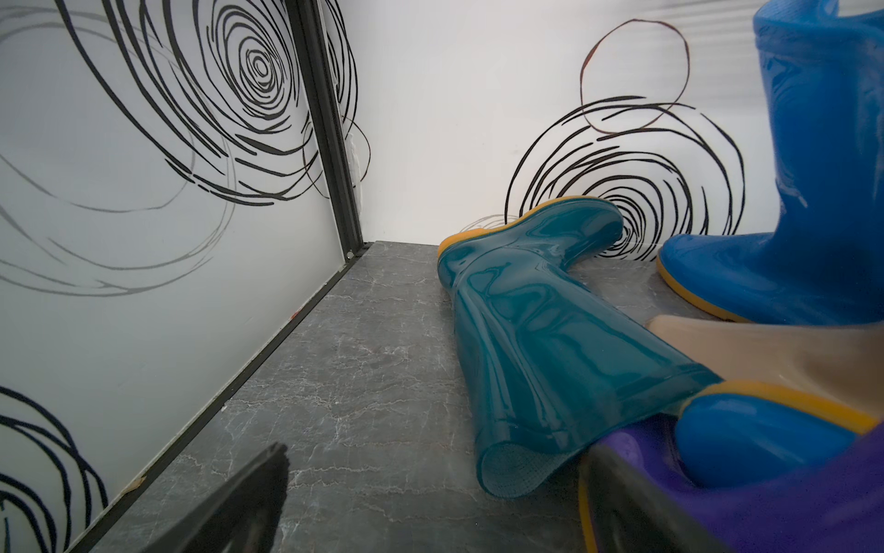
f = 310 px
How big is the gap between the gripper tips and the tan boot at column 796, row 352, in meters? Close to 0.267 m.
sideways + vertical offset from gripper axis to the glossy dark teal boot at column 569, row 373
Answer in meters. Move 0.088 m to the right and 0.058 m down.
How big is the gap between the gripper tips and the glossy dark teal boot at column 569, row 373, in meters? Close to 0.142 m.
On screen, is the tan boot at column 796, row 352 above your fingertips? Yes.
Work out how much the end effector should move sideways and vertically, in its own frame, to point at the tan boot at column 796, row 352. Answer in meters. To center the tan boot at column 796, row 352 on the tool axis, the gripper moves 0.242 m to the right and 0.047 m down.
